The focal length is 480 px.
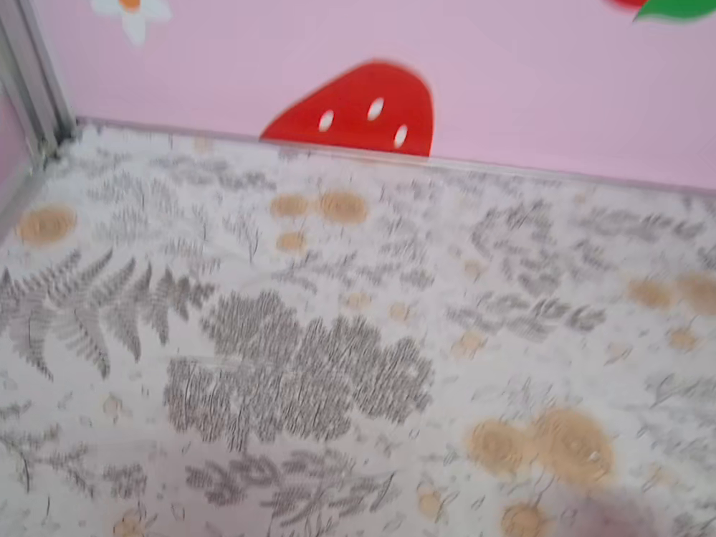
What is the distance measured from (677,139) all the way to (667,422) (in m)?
0.251

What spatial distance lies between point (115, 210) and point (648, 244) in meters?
0.375

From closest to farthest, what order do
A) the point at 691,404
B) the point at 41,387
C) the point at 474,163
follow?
1. the point at 41,387
2. the point at 691,404
3. the point at 474,163

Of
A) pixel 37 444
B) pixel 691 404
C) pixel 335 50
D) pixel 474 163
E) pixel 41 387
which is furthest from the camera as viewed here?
pixel 474 163

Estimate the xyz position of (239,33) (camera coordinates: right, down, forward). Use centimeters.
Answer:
(-8.8, -15.5, 36.9)

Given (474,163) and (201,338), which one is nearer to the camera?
(201,338)

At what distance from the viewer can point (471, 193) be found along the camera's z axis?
0.384 m

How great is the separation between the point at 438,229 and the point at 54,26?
1.016ft

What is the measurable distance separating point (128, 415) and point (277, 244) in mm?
143

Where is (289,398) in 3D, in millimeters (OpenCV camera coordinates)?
(-37, 66, 249)

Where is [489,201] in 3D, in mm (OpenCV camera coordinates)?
(95, -42, 378)

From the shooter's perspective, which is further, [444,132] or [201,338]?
[444,132]

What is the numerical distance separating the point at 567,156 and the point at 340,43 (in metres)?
0.208

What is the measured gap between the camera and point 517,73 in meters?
0.394

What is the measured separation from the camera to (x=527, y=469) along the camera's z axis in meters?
0.235

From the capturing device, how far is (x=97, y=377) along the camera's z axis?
24.5 cm

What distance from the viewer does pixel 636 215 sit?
0.382 m

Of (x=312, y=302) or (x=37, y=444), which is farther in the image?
(x=312, y=302)

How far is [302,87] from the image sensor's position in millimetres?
394

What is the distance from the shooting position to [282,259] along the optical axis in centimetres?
31.8

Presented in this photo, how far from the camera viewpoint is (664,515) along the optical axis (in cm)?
22.8

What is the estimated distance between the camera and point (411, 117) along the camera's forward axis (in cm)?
41.4

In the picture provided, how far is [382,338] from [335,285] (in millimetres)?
47
